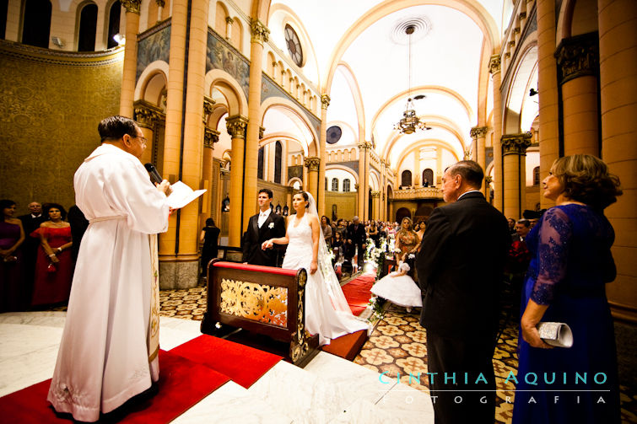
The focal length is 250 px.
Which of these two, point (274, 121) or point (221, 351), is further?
point (274, 121)

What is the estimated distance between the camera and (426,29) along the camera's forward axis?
40.9 feet

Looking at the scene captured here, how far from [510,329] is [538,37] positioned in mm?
5043

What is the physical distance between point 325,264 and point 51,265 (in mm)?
4593

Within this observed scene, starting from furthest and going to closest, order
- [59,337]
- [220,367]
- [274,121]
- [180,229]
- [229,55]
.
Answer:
[274,121] > [229,55] > [180,229] > [59,337] > [220,367]

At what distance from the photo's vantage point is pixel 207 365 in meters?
2.33

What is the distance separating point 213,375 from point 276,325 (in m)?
0.84

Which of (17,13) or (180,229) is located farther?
(17,13)

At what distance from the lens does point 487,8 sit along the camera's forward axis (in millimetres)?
9414

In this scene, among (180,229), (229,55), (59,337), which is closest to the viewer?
(59,337)

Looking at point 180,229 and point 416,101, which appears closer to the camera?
point 180,229

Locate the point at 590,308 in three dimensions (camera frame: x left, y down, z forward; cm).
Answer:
(-149, 53, 135)

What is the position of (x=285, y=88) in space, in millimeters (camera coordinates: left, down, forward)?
(1283, -4804, 9562)

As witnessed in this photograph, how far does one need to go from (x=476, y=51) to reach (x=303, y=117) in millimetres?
10571

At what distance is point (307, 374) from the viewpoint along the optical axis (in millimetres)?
2215

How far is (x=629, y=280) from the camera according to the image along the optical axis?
2.44 m

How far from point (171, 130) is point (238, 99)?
2.51 metres

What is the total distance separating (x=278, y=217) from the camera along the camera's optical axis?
383cm

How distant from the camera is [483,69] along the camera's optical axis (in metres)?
12.5

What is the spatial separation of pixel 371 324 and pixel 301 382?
2.03m

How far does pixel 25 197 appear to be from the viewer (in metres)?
7.01

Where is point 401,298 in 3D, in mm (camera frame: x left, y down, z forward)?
(-1500, 1577, 4449)

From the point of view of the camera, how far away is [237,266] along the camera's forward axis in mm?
2910
